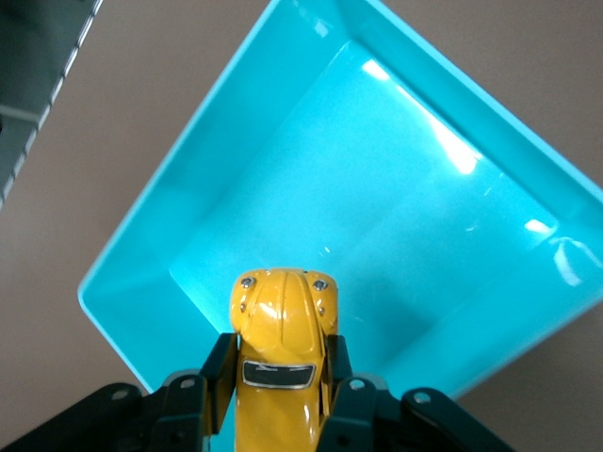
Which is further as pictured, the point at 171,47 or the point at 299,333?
the point at 171,47

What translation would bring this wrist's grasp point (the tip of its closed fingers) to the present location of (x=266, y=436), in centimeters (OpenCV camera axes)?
(-0.5, 2.1, -1.8)

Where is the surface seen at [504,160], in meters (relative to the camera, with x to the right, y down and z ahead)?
(0.139, -0.048, 0.253)

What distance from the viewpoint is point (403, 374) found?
0.966ft

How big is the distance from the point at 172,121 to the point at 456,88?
0.277 meters

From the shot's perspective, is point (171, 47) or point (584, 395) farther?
point (171, 47)

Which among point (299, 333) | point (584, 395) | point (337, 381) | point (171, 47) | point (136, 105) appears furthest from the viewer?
point (136, 105)

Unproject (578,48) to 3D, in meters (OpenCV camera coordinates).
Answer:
(0.190, -0.126, 0.251)

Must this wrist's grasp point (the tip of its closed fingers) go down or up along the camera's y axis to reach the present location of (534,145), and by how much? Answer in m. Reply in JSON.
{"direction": "up", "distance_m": 0.105}

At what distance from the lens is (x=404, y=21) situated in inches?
11.24

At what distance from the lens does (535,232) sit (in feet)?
0.893

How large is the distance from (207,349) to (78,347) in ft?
0.742

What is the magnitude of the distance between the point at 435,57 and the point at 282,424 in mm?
192

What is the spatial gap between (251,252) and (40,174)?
0.300 m

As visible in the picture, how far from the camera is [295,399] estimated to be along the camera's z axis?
144mm

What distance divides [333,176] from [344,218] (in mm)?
39

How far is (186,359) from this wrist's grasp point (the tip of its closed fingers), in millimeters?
212

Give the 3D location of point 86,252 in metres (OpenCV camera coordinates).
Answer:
(-0.265, 0.028, 0.440)

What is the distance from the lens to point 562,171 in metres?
0.183

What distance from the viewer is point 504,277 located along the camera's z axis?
0.926 feet

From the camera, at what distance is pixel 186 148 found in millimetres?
274

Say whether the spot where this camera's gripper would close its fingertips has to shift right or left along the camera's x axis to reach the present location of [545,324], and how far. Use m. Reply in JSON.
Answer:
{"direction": "right", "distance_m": 0.148}

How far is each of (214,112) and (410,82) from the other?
0.496 ft

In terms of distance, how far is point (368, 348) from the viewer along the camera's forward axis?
1.084 ft

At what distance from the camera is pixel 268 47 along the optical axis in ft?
0.824

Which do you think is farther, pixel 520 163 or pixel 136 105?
pixel 136 105

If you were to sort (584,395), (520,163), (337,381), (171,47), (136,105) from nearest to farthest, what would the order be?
1. (337,381)
2. (520,163)
3. (584,395)
4. (171,47)
5. (136,105)
